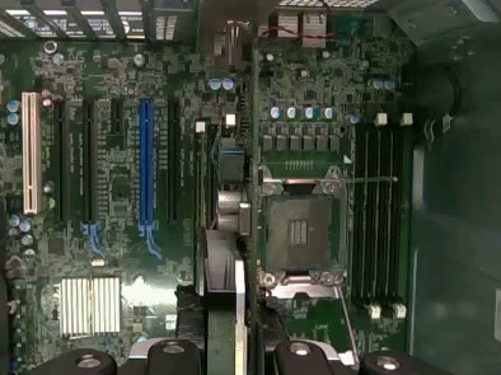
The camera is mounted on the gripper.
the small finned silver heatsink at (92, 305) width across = 4.5cm
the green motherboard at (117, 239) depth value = 37.4cm
